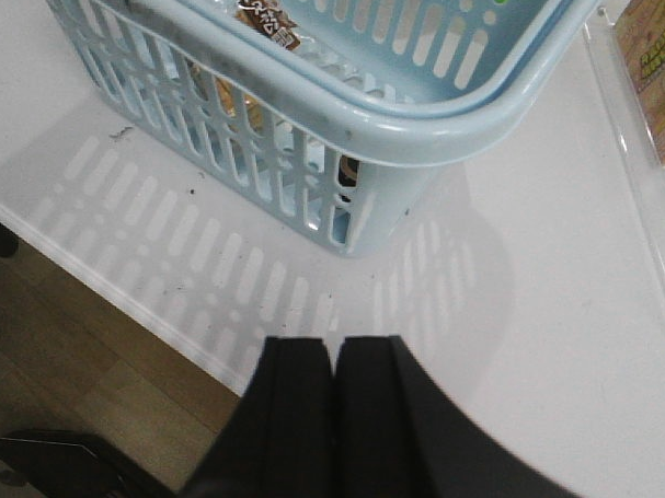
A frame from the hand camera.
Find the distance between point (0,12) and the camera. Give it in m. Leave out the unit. 0.446
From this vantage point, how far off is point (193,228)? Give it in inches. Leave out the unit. 14.8
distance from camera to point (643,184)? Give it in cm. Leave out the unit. 43.3
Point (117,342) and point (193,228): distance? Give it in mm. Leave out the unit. 823
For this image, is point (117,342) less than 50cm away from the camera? Nope
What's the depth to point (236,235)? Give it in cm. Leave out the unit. 37.7
